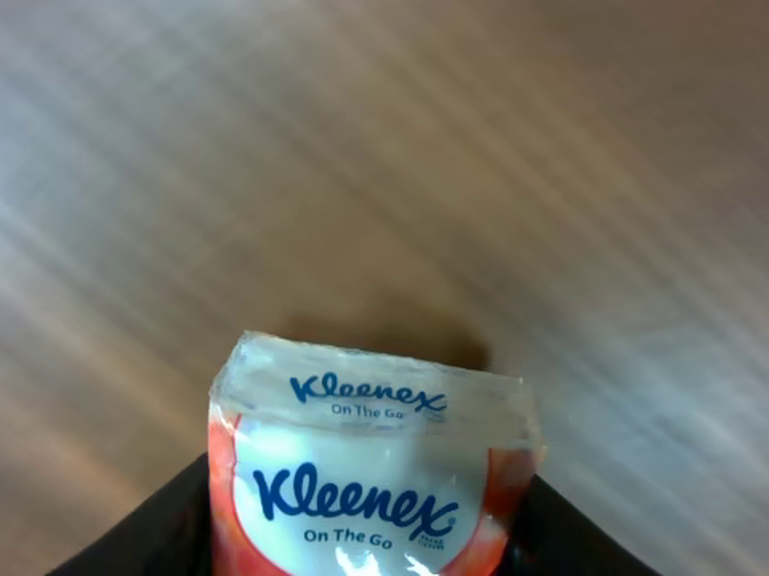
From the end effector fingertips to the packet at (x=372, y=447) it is 31 millimetres.
